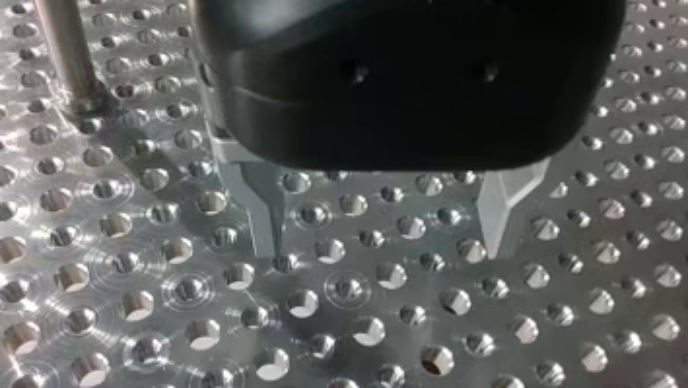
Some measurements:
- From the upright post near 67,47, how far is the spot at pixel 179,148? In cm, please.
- Somewhere around 4.4 centimetres.
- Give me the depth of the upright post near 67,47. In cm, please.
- 18.2 centimetres, roughly.
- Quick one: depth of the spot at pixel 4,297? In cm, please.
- The spot at pixel 4,297 sits about 15.6 centimetres away.
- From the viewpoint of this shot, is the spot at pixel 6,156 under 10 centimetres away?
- no
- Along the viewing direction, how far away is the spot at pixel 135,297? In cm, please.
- 16.1 centimetres.
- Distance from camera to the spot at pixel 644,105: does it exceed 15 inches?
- no
